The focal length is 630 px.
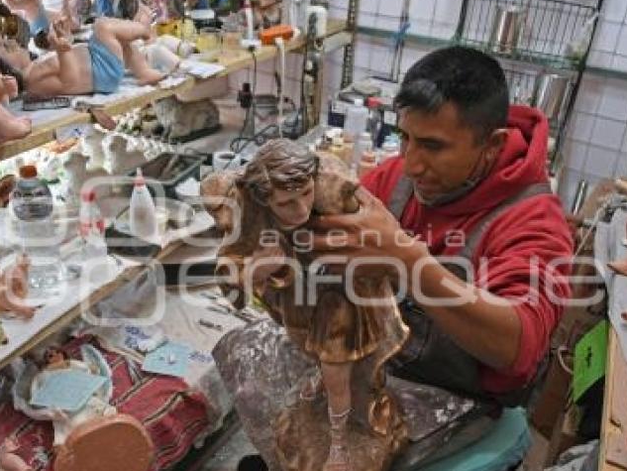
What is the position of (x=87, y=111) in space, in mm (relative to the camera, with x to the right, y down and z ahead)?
(-574, -314, 1593)

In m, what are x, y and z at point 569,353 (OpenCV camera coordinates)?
(0.87, 0.40, 2.20)

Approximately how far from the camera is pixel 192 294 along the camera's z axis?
2.30 metres

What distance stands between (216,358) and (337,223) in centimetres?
79

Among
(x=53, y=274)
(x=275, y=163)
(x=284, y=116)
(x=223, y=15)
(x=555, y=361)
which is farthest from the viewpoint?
(x=284, y=116)

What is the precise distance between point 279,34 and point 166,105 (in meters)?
0.63

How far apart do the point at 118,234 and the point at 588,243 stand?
1.61 m

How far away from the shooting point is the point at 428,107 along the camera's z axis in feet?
3.97

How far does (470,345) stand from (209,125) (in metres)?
2.17

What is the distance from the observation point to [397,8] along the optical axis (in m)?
3.06

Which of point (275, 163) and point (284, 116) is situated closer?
point (275, 163)

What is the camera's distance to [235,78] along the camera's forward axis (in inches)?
137

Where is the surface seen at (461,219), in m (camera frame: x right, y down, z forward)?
(0.32, -0.03, 1.38)

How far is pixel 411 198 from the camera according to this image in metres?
1.50

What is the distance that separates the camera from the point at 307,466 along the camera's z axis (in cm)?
121

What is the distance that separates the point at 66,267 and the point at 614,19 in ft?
7.76

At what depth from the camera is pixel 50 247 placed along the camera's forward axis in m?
1.87

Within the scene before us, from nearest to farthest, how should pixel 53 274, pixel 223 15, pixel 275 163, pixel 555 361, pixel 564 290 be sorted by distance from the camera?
1. pixel 275 163
2. pixel 564 290
3. pixel 53 274
4. pixel 555 361
5. pixel 223 15

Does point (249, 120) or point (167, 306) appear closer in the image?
point (167, 306)

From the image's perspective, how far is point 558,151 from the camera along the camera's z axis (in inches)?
111

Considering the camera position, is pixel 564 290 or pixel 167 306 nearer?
pixel 564 290

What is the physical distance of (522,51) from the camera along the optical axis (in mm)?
2812

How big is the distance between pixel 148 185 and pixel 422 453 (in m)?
1.24
